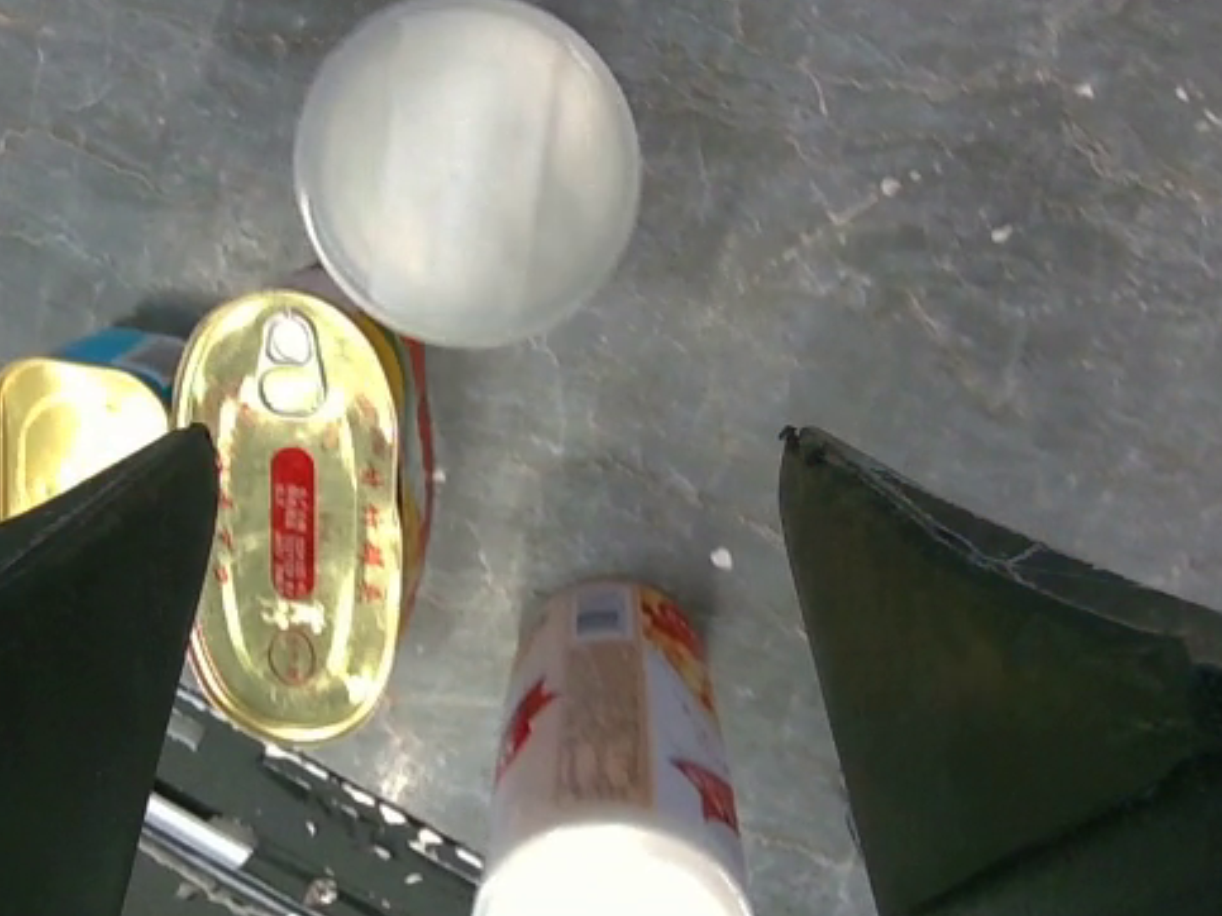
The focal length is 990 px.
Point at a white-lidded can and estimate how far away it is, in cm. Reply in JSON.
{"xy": [616, 841], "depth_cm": 21.9}
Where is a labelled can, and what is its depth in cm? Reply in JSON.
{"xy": [307, 396], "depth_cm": 28.5}
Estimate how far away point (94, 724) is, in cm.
10.6
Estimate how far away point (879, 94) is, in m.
0.29
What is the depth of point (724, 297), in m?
0.31
